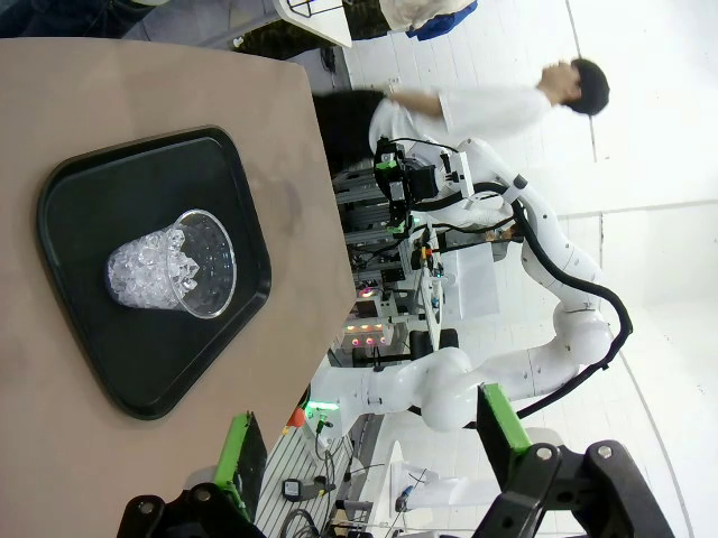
Tell me whether the surface at <112, 154> is closer to the camera than the surface at <366, 44>. Answer yes or no. Yes.
At what distance from the camera does the surface at <95, 413> appear? Use cm. 30.3 cm.
Please determine how far apart the surface at <670, 70> and the surface at <249, 205> are. Use cm. 465.0 cm.
In this photo, does the surface at <249, 205> lie less than 100 cm from the point the shot was taken from? Answer yes or no. Yes.
Camera-to-surface at <670, 70> range? Use cm. 291.9 cm.
